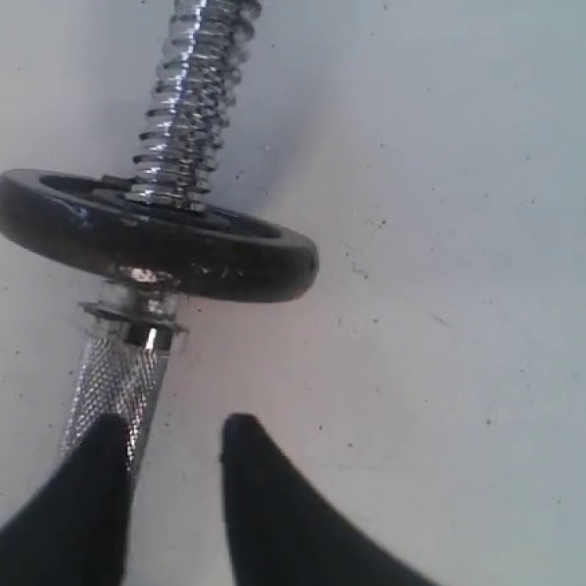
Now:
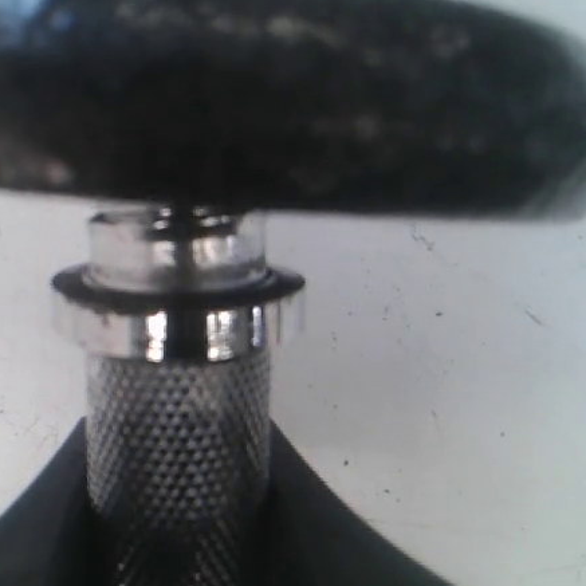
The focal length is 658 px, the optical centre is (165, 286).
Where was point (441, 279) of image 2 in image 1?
[372, 295]
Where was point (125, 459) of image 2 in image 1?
moved
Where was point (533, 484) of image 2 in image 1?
[444, 435]
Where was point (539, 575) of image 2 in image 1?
[453, 499]
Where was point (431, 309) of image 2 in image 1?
[366, 316]
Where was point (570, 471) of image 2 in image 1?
[469, 424]
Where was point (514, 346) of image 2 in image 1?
[424, 339]
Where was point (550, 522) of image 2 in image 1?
[458, 460]
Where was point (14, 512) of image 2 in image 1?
on the gripper
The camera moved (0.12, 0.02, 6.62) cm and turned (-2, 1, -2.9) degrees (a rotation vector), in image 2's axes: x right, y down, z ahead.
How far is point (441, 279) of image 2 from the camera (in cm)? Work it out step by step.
In image 1: (372, 295)
Lens distortion: small
Corrected for the turn = (372, 295) rotated by (2, -1, 2.9) degrees = (359, 282)
Disparity in x = 359 - 441 = -82 px
Pixels from centre = 359 - 165 = 194 px
Depth = (focal length * move right - pixels from centre * move ahead) / disparity = (658 * 0.12 - 194 * 6.62) / (-82) = (78.96 - 1284.28) / (-82) = -1205.32 / (-82) = 14.7 cm
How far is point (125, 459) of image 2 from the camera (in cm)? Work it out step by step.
In image 1: it moved, so can't triangulate
Estimated depth ≈ 8.3 cm
